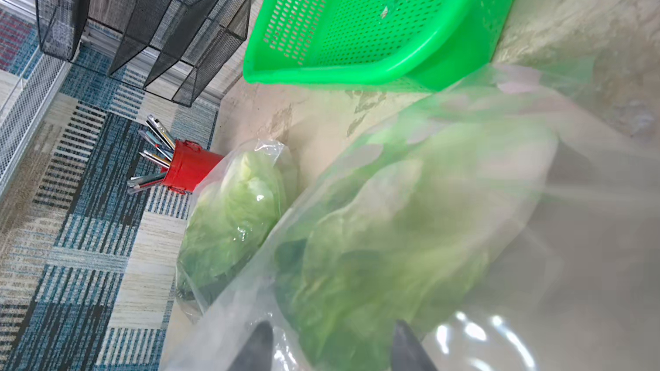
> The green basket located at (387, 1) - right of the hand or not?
yes
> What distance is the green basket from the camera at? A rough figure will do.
38 cm
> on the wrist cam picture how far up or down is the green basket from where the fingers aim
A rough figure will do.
10 cm up
